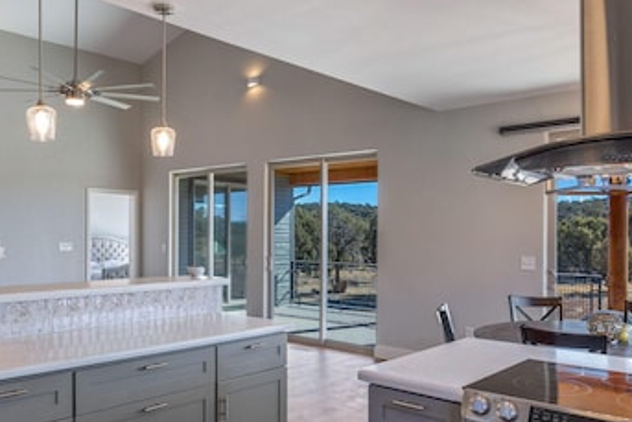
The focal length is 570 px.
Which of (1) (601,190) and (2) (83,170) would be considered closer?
(1) (601,190)

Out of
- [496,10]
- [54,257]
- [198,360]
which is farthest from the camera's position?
[54,257]

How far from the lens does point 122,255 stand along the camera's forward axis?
826cm

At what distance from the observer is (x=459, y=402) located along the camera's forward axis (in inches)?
76.2

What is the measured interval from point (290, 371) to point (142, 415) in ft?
11.4

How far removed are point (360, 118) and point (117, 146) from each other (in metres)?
3.77

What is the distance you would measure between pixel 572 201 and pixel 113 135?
5967 millimetres

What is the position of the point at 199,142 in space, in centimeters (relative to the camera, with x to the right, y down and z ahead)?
(-164, -95, 782)

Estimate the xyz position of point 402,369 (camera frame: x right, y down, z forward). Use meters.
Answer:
(0.32, 0.61, 2.19)

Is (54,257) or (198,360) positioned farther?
(54,257)

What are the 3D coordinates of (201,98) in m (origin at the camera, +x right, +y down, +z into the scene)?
(-1.62, -1.56, 7.83)

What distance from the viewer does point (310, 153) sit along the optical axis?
6.83 m

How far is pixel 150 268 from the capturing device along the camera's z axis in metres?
8.42

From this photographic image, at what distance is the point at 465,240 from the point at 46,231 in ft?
17.0

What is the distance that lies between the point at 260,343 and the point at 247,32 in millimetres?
1968

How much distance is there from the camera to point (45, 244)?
712 centimetres

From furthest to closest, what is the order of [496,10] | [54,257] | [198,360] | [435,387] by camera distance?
[54,257] → [496,10] → [198,360] → [435,387]

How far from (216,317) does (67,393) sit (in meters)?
1.26

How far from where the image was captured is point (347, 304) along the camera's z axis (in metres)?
6.91

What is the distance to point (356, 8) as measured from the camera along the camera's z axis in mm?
3316

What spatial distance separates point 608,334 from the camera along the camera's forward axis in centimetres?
327

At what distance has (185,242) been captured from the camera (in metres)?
8.22

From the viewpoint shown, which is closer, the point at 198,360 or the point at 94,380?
the point at 94,380
